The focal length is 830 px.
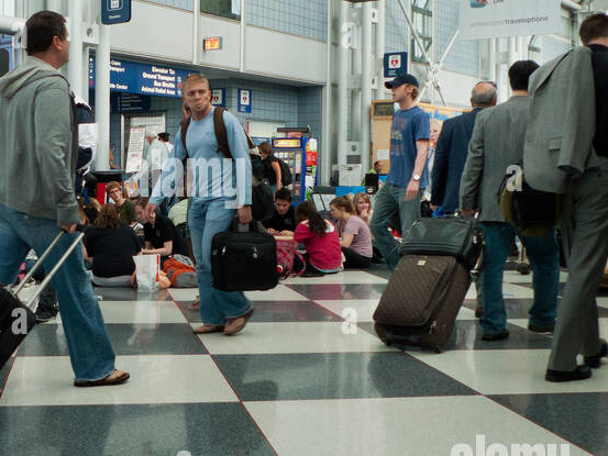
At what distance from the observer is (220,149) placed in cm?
499

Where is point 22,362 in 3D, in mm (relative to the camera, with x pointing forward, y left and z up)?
(4170, 1466, -701)

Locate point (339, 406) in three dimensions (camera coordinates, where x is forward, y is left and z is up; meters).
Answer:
(3.53, -0.14, -0.75)

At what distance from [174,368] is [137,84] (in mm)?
10911

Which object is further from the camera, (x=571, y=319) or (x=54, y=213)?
(x=571, y=319)

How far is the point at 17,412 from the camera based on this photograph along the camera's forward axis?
126 inches

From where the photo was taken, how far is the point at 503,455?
9.48 ft

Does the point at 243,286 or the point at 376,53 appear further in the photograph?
the point at 376,53

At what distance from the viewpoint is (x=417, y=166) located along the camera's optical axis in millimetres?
7330

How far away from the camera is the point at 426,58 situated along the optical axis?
799 inches

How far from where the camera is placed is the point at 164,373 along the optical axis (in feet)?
13.3

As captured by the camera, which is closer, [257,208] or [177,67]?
[257,208]

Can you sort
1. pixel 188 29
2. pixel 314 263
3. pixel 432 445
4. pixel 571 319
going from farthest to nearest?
pixel 188 29, pixel 314 263, pixel 571 319, pixel 432 445

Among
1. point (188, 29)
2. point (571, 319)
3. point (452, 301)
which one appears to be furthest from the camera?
point (188, 29)

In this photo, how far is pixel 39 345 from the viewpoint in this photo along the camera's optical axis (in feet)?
15.2

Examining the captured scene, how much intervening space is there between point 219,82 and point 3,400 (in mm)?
14144

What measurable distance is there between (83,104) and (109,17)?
29.8 ft

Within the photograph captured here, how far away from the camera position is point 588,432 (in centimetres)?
325

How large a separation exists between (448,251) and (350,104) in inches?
543

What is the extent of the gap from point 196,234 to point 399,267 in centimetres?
127

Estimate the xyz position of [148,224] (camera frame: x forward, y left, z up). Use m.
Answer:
(8.70, 1.65, 0.03)

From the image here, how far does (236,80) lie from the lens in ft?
55.6

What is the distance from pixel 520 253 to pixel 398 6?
35.1 ft
